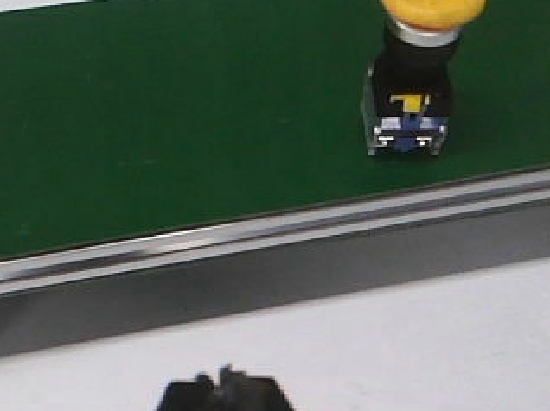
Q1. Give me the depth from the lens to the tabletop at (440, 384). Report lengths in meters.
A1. About 0.374 meters.

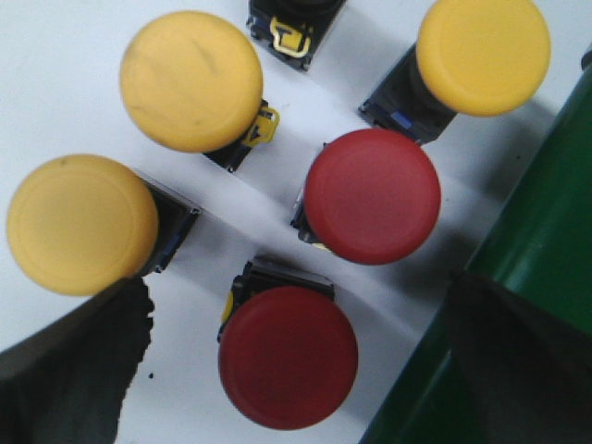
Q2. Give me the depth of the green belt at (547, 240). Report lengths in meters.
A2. About 0.135 meters.

